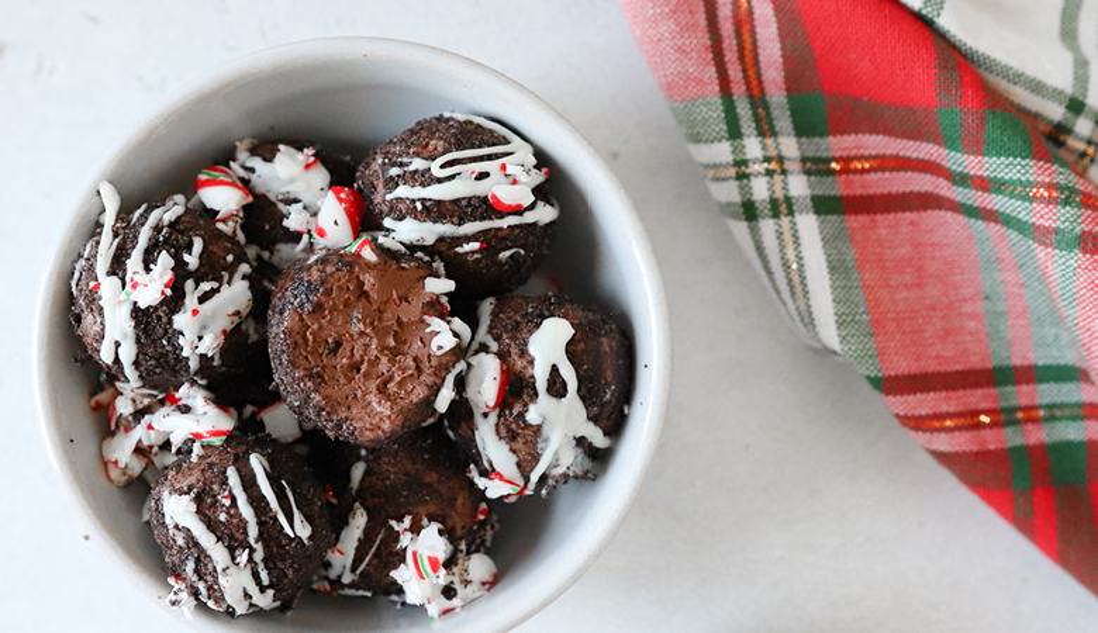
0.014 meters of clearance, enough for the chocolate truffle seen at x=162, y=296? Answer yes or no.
No.

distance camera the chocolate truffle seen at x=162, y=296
About 0.193 meters from the camera.

